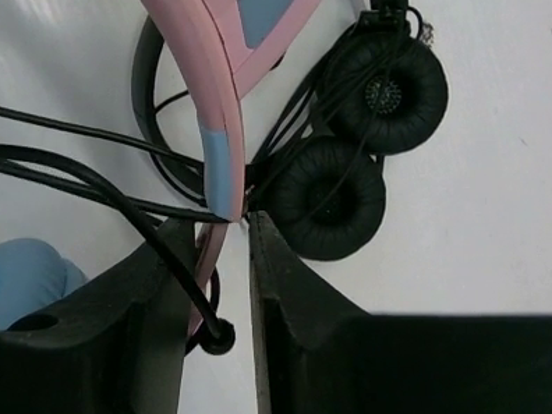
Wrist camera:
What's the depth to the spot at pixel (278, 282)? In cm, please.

It's roughly 9.5 cm from the lens.

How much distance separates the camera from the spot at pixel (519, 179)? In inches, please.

16.1 in.

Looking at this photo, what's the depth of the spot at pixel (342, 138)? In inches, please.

Approximately 11.7 in.

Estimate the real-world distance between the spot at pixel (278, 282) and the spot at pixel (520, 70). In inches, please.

It's about 14.0 in.

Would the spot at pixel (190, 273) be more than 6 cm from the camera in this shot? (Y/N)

Y.

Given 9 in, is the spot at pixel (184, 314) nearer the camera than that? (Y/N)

Y.

